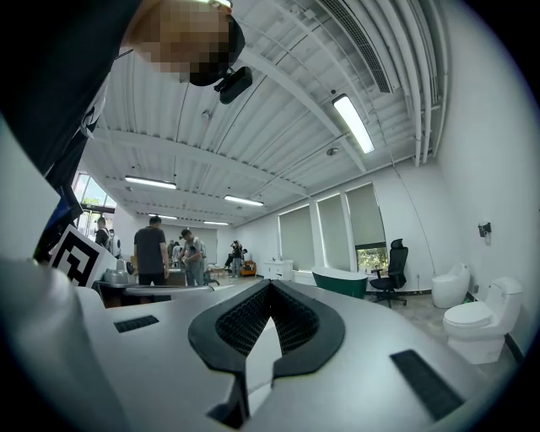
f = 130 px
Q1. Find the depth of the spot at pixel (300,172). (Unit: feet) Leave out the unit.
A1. 9.0

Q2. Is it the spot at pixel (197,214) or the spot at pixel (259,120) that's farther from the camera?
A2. spot at pixel (197,214)

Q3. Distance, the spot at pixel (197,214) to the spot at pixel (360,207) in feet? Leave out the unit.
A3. 18.0

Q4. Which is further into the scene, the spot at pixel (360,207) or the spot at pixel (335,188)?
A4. spot at pixel (335,188)

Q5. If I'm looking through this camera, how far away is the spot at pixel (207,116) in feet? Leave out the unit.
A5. 4.2

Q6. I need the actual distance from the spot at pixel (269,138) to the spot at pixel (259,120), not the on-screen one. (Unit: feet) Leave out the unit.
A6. 1.2

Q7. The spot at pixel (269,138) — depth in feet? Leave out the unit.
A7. 6.0

